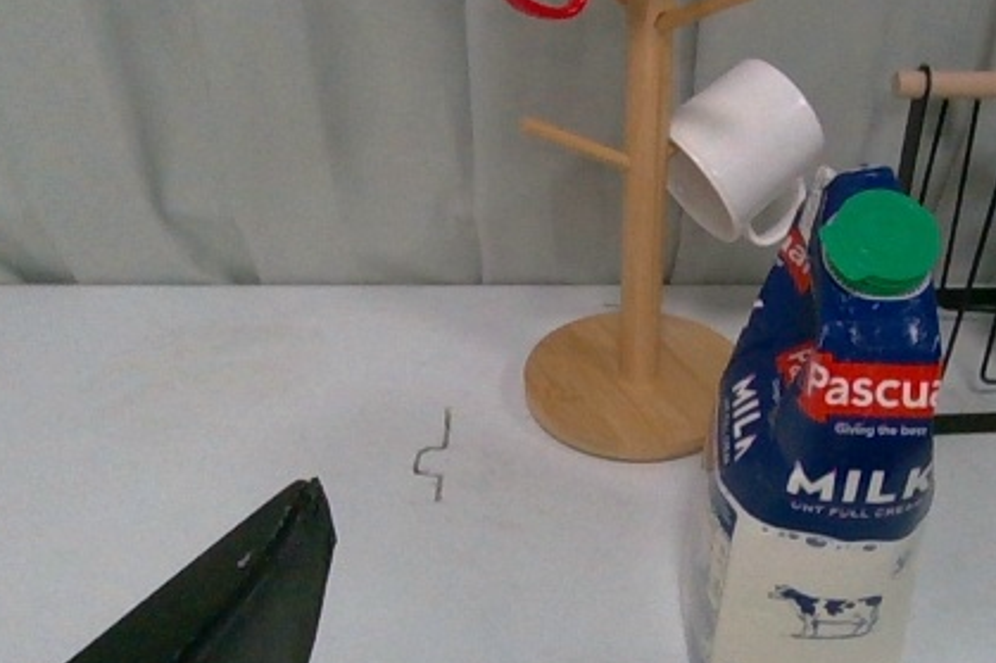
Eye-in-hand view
When the milk is dragged toward the photo's centre, which side of it leads, right or left?
=> Left.
Suppose a robot drags the milk a little to the left. Relative to the image, is that away from the centre or toward the centre?
=> Toward the centre.
